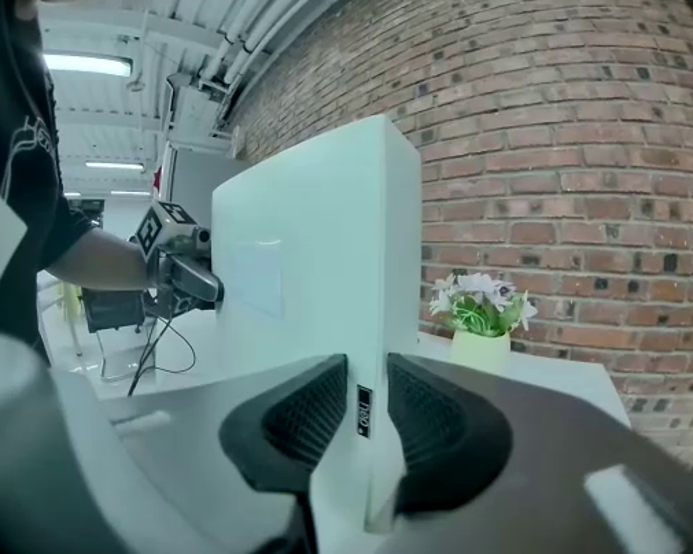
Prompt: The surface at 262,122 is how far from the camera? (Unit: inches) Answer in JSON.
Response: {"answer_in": 49.8}

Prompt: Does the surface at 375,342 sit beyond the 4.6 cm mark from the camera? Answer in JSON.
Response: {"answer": true}

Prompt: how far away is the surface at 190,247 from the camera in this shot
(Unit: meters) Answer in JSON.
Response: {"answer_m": 0.255}

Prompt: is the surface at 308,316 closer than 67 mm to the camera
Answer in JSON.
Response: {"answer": false}

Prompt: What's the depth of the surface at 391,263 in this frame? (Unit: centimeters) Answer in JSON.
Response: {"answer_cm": 11.0}

